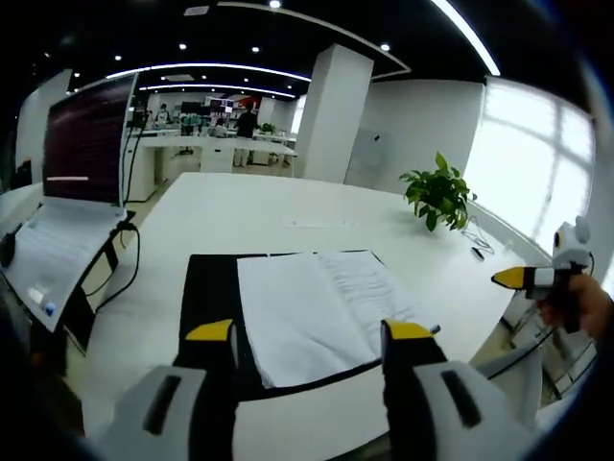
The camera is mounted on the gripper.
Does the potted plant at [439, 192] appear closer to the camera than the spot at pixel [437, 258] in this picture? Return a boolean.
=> False
